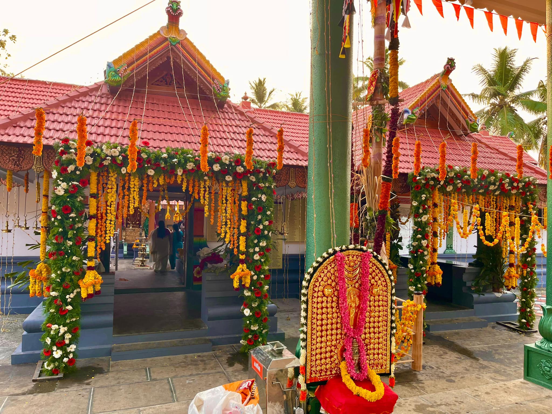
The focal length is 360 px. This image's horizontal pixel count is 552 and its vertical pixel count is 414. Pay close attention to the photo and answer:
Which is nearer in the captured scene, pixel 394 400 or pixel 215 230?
pixel 394 400

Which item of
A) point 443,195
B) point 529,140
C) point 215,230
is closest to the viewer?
point 443,195

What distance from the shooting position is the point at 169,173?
645cm

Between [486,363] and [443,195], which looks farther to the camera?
[443,195]

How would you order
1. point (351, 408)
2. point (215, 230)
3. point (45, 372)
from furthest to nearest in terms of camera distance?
point (215, 230)
point (45, 372)
point (351, 408)

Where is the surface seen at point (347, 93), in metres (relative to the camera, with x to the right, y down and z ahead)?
(0.81, -1.28, 4.14)

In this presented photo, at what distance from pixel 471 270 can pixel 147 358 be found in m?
8.47

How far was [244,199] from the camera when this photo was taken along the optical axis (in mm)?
7023

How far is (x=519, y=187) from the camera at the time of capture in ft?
28.8

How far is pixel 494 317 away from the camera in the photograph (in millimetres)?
9680

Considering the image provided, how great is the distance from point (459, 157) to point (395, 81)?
692cm

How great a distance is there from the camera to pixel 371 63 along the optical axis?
23594 millimetres

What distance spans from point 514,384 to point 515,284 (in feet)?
14.5

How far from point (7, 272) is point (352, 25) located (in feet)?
31.3

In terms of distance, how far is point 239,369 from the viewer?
6191 mm

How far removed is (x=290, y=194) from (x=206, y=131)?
541 centimetres

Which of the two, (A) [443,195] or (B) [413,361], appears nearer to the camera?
(B) [413,361]

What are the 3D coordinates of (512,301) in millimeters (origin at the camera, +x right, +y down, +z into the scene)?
(6506, 2599, 10023)

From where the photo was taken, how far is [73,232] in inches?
231

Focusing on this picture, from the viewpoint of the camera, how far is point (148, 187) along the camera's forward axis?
22.5ft

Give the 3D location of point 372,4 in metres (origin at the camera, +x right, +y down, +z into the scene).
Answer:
(1.17, -2.45, 4.42)

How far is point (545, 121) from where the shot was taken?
20.5 m

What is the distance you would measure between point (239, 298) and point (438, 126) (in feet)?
24.0
